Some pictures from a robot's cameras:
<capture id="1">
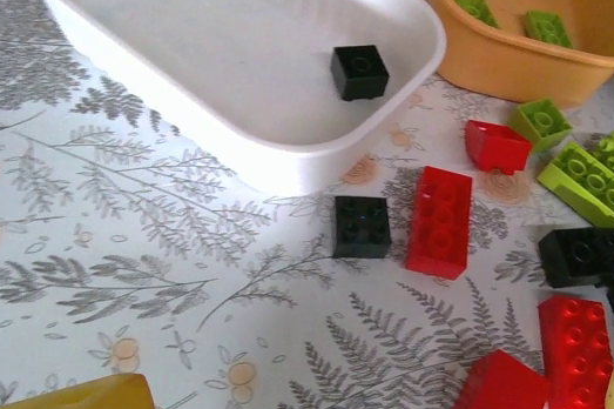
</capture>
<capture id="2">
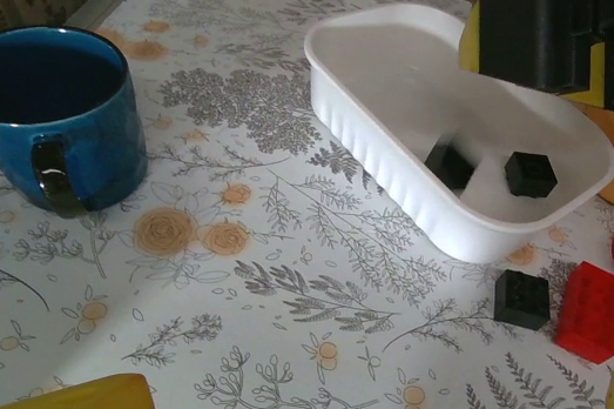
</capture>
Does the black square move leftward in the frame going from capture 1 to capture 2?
no

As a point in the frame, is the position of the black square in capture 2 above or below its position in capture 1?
below

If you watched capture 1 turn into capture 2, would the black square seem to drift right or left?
right

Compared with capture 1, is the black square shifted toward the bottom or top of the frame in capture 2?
bottom

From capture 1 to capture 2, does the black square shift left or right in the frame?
right

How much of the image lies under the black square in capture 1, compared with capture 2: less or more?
more

